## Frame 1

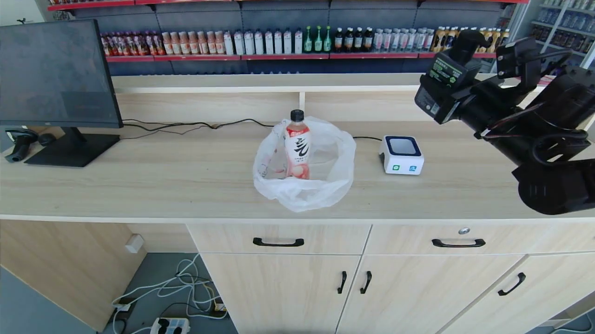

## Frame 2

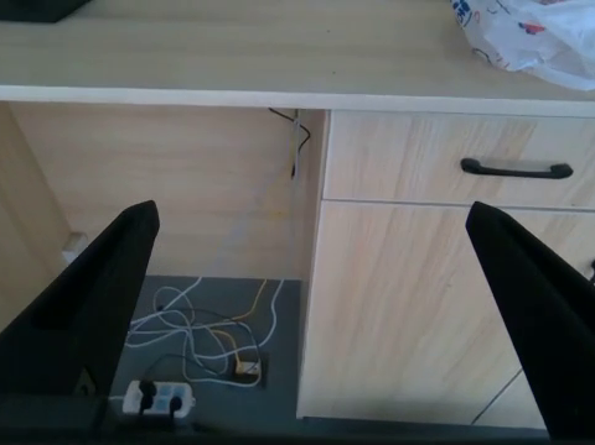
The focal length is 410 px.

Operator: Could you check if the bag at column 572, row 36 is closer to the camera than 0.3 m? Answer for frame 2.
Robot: No
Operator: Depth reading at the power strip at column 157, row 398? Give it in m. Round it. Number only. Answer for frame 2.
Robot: 1.10
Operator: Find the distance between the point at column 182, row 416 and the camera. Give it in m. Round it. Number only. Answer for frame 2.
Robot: 1.08
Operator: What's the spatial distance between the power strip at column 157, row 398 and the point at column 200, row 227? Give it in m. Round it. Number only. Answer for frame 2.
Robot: 0.49
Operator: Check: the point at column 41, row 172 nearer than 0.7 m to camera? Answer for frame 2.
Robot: No
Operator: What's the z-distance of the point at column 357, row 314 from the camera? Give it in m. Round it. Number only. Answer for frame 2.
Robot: 0.70
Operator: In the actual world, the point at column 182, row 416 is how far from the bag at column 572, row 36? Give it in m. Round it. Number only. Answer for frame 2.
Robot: 1.13
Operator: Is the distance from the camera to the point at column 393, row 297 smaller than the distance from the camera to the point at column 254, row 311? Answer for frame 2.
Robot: Yes
